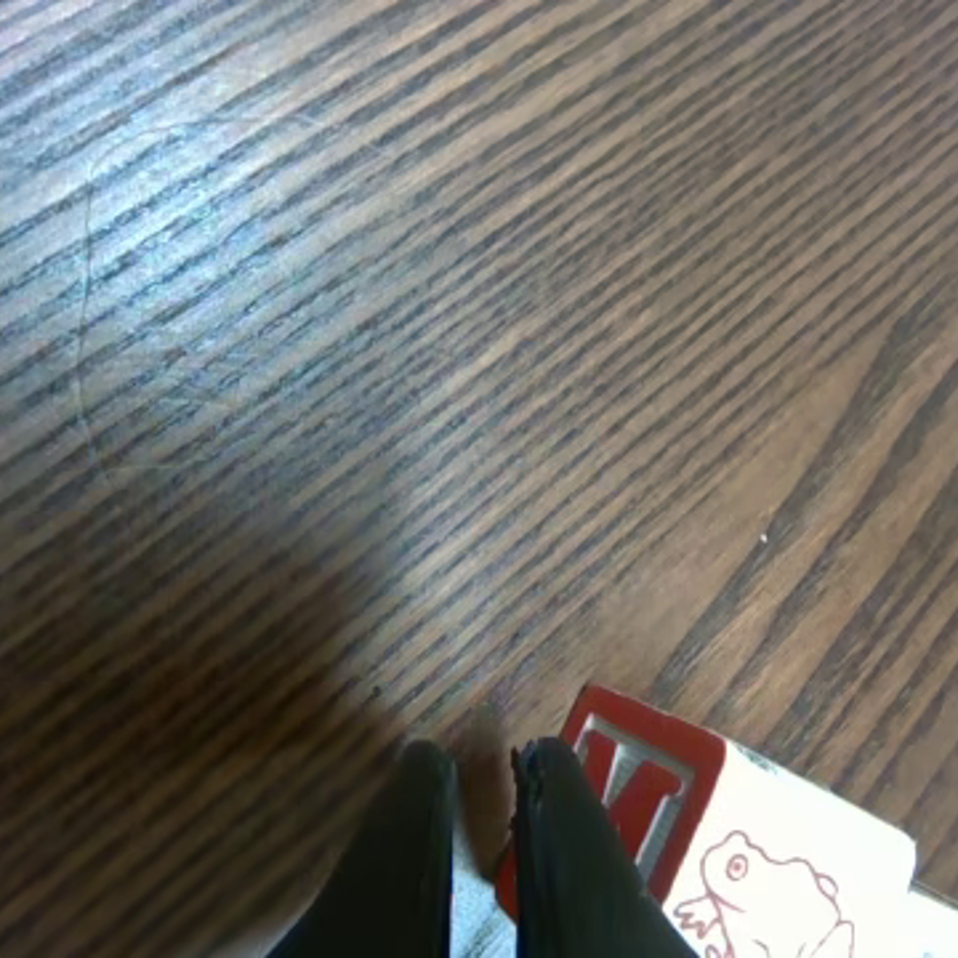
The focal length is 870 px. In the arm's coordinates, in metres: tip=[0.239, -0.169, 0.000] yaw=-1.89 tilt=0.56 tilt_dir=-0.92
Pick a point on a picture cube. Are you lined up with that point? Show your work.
Picture cube: at (765, 852)
Spot straight below the gripper: (431, 751)
Offset right in the picture ≈ 0.026 m
Offset up in the picture ≈ -0.004 m
Picture right, in the arm's axes = (cos(yaw), sin(yaw)) = (cos(-1.89), sin(-1.89)) = (-0.314, -0.949)
Picture up, in the arm's axes = (-sin(yaw), cos(yaw)) = (0.949, -0.314)
Move = offset right × picture right + offset up × picture up = 0.026 × (-0.314, -0.949) + (-0.004) × (0.949, -0.314) = (-0.012, -0.023) m
Target = tip + move = (0.239, -0.169) + (-0.012, -0.023) = (0.227, -0.192) m
Distance to move = √((-0.012)² + (-0.023)²) = 0.026 m
Lined up (within 0.02 m)? 0.026 ≥ 0.02, so no
